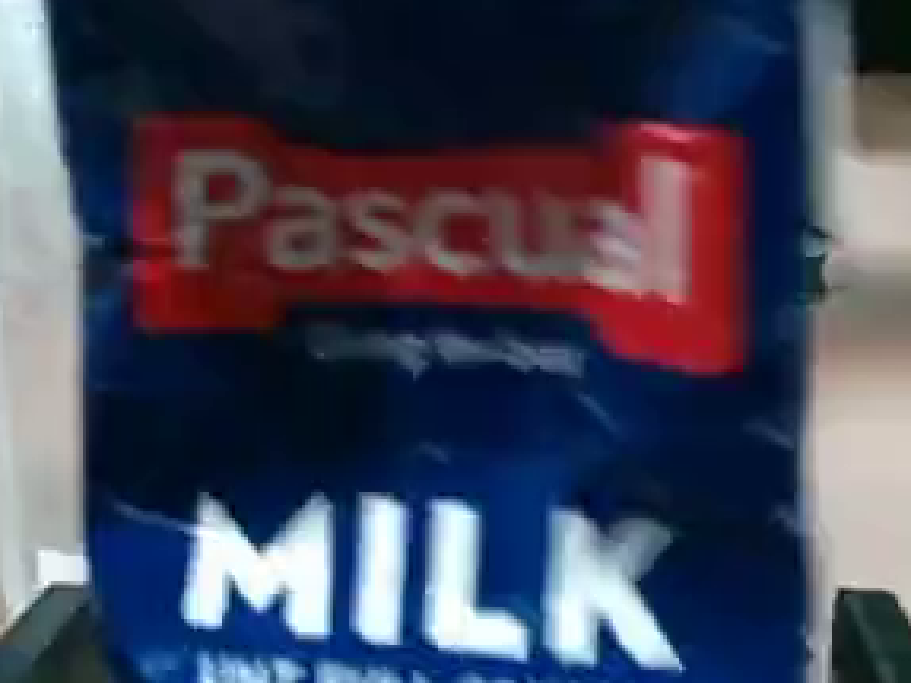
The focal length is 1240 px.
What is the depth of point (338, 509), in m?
0.118
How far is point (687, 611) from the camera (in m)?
0.113
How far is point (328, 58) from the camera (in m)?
0.109
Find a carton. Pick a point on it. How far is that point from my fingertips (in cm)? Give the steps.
Where the fingertips would meet: at (479, 605), depth ≈ 15.6 cm
Carton: at (465, 379), depth ≈ 11.5 cm
Forward = object depth − fingertip depth = 11.5 − 15.6 = -4.1 cm
Right of the fingertips ≈ 0.1 cm
Down from the fingertips ≈ -3.4 cm
Distance = √(forward² + right² + down²) = √((-4.1)² + 0.1² + (-3.4)²) = 5.3 cm
